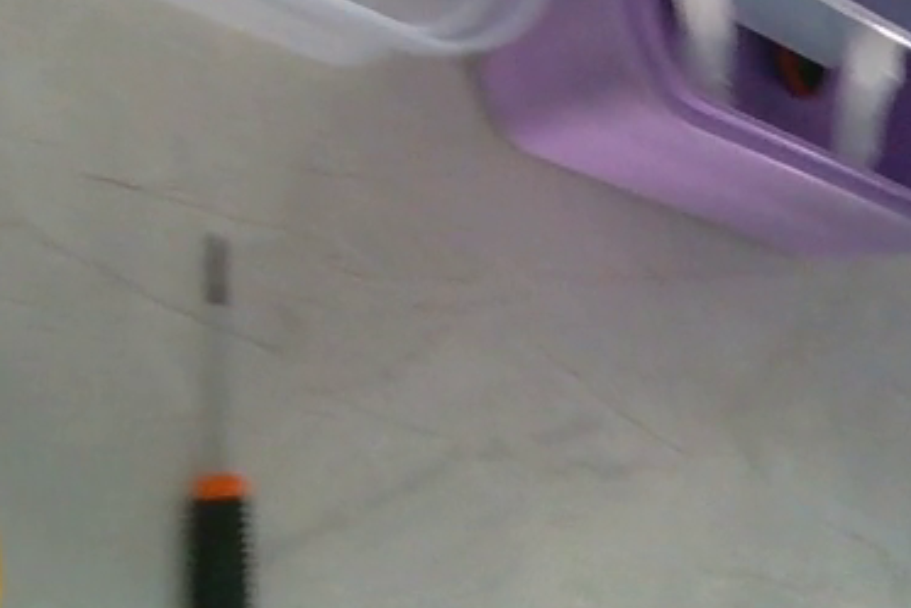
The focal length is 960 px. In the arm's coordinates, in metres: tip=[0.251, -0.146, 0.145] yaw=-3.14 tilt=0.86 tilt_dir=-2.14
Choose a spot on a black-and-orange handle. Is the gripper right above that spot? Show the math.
Black-and-orange handle: pixel (218, 504)
Where the gripper would land: (151, 471)
Error right in the picture ≈ 0.012 m
Error up in the picture ≈ -0.007 m
Picture right, in the arm's axes = (cos(yaw), sin(yaw)) = (cos(-3.14), sin(-3.14)) = (-1.000, -0.002)
Picture up, in the arm's axes = (-sin(yaw), cos(yaw)) = (0.002, -1.000)
Move = error right * picture right + error up * picture up = 0.012 * (-1.000, -0.002) + (-0.007) * (0.002, -1.000) = (-0.012, 0.007) m
Goal = tip + move = (0.251, -0.146) + (-0.012, 0.007) = (0.239, -0.139) m
Distance to move = sqrt((-0.012)^2 + 0.007^2) = 0.014 m
Lined up (within 0.02 m)? 0.014 < 0.02, so yes
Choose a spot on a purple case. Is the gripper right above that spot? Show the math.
Purple case: pixel (592, 94)
Where the gripper would land: (151, 471)
Error right in the picture ≈ 0.077 m
Error up in the picture ≈ 0.079 m
Picture right, in the arm's axes = (cos(yaw), sin(yaw)) = (cos(-3.14), sin(-3.14)) = (-1.000, -0.002)
Picture up, in the arm's axes = (-sin(yaw), cos(yaw)) = (0.002, -1.000)
Move = error right * picture right + error up * picture up = 0.077 * (-1.000, -0.002) + 0.079 * (0.002, -1.000) = (-0.077, -0.079) m
Goal = tip + move = (0.251, -0.146) + (-0.077, -0.079) = (0.174, -0.225) m
Distance to move = sqrt((-0.077)^2 + (-0.079)^2) = 0.110 m
Lined up (within 0.02 m)? 0.110 >= 0.02, so no
